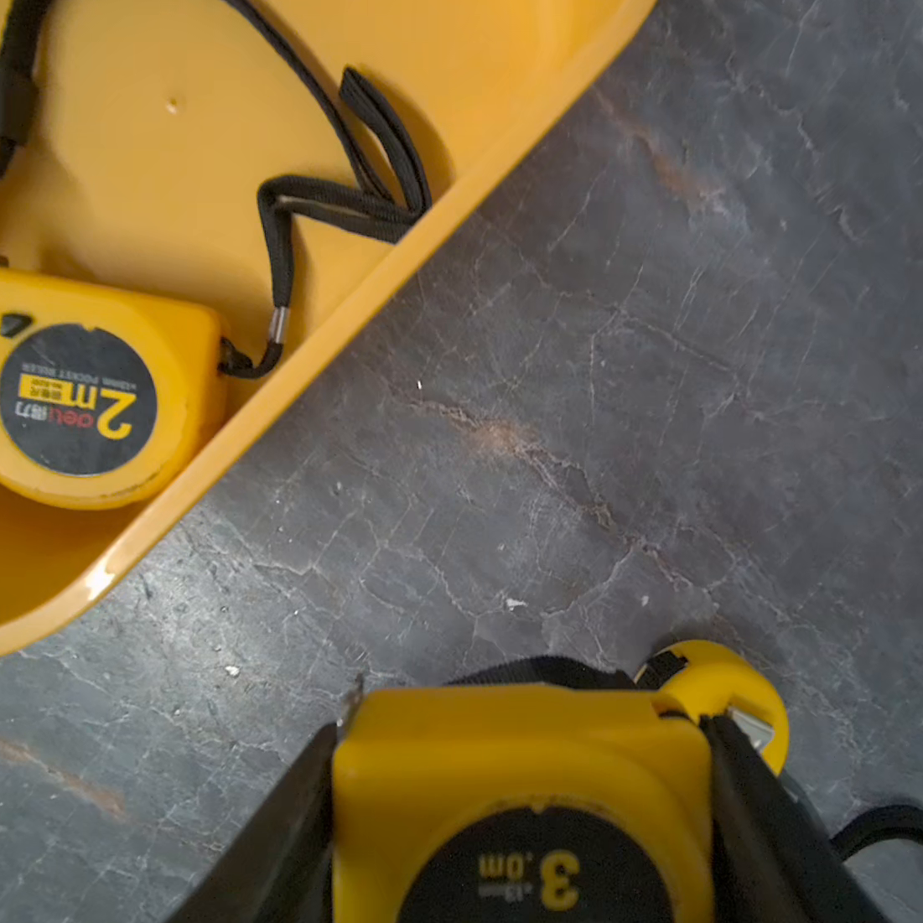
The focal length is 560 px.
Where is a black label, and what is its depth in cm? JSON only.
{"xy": [538, 889], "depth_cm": 7.5}
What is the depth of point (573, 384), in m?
0.193
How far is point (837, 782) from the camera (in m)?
0.232
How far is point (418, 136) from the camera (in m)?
0.174
